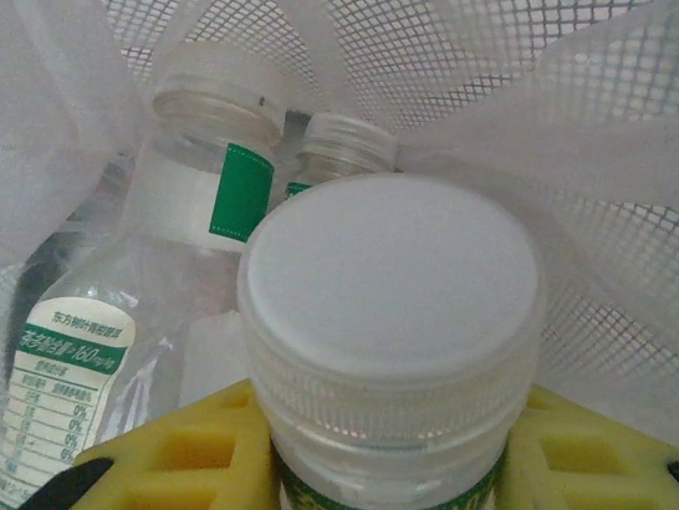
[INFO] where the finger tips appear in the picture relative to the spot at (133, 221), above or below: Below
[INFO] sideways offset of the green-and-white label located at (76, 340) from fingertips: 8.1 cm left
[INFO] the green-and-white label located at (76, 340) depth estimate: 12.6 cm
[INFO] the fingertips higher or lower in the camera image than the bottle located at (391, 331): Lower
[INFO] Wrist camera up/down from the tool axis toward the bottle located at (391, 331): Up
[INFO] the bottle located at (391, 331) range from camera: 5.5 cm
